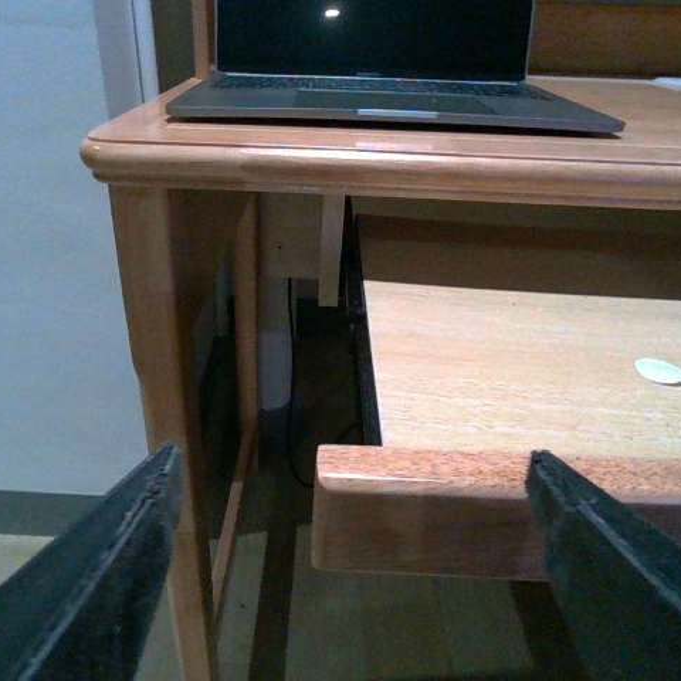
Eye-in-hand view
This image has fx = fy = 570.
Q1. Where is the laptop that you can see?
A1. On top of the wooden desk.

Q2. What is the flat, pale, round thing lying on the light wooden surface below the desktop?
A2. It is a small white disc.

Q3. Measured only along the gripper's pointing direction, how far away from the fingertips is the small white disc near (661,372)? Reply in plain English.
A3. Looks like 15.4 cm.

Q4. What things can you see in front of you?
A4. I can see a wooden desk with a laptop on it, an open drawer or pull-out tray holding a small white disc, a dark cable and a pale wall.

Q5. Tell me whether the small white disc near (661,372) sits left of the fingers. (Y/N)
A5. N

